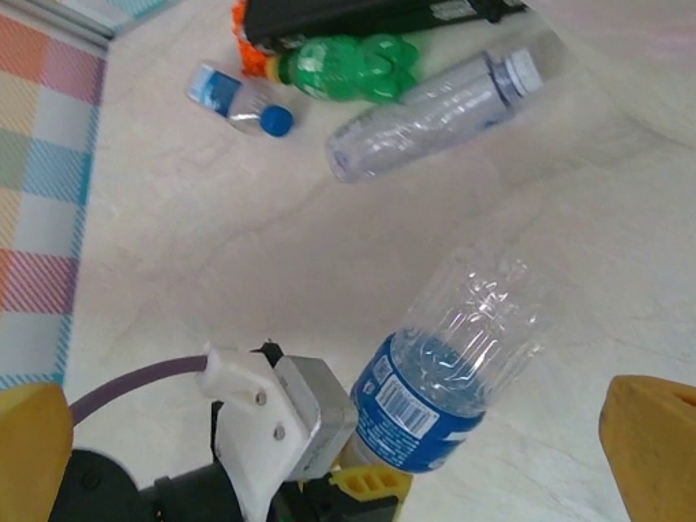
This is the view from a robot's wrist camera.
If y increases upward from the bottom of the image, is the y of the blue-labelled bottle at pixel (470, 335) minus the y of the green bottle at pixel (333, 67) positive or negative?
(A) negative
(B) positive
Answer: A
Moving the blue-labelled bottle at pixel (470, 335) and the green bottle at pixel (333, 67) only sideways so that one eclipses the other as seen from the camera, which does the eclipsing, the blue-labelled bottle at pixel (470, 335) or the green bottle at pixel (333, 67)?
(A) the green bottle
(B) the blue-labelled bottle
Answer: B
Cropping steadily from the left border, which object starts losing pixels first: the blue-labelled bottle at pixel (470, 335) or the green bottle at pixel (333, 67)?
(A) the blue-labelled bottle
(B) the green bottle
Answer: B
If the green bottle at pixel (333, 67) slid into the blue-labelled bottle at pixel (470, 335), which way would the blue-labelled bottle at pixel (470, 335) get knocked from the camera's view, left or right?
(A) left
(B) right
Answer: B
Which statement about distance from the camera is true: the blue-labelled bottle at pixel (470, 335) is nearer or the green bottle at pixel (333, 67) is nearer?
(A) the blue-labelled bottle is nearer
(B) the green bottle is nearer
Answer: A
